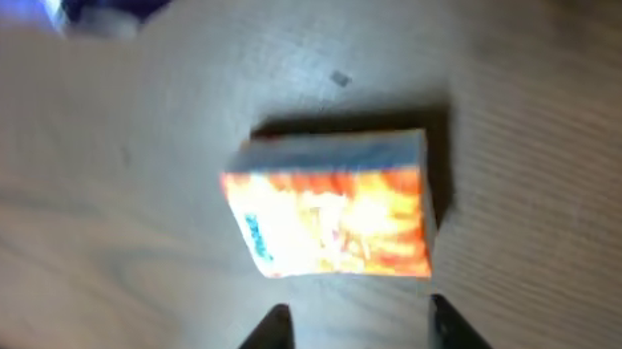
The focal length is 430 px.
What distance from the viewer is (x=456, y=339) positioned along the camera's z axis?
0.229ft

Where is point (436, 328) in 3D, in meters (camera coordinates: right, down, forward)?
(0.023, 0.028, 0.077)

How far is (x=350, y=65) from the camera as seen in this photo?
150 millimetres

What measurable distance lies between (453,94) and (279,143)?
67 millimetres

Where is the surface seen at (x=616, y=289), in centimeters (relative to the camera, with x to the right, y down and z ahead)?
(12.7, 4.8, 16.8)

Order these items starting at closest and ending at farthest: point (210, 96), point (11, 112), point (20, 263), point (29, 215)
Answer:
1. point (210, 96)
2. point (11, 112)
3. point (29, 215)
4. point (20, 263)

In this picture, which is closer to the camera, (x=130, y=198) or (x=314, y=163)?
(x=314, y=163)

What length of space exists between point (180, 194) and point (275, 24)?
9.7 cm

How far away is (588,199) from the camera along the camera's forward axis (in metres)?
0.15

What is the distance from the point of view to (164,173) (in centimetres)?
20.4

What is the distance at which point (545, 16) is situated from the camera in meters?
0.12

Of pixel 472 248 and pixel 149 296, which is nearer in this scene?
pixel 472 248

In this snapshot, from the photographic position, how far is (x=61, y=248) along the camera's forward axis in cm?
25.9

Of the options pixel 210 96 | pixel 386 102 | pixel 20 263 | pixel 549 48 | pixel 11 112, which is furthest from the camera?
pixel 20 263

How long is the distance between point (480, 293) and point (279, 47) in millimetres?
137

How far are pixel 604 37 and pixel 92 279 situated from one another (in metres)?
0.28

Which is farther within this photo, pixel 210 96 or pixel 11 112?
pixel 11 112

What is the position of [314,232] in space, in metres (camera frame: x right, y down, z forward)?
(0.002, 0.022, 0.160)

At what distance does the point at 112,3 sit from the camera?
12.6 centimetres

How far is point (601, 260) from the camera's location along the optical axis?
16.2 cm

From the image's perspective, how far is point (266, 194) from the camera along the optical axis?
156 mm

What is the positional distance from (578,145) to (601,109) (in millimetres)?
14

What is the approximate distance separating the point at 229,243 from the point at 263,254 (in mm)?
50
